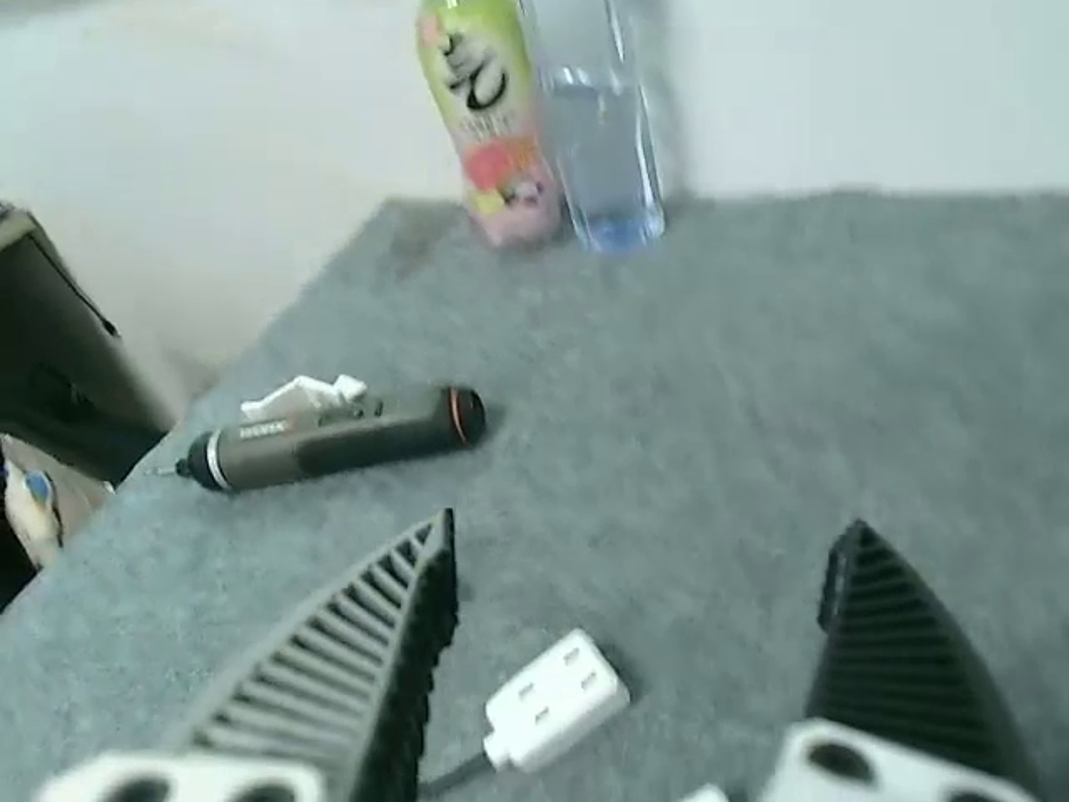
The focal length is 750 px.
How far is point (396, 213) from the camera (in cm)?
63.1
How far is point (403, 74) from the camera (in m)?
0.572
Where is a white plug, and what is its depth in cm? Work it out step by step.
Position in the image: (570, 692)
Edge pixels: (486, 753), (606, 663)
Apparent size = √((606 - 486)² + (753 - 663)²) = 150 px
Actual size ≈ 5.6 cm
Distance from the camera = focal length · actual size / apparent size = 750 · 5.6 / 150 = 28.0 cm
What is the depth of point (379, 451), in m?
0.408
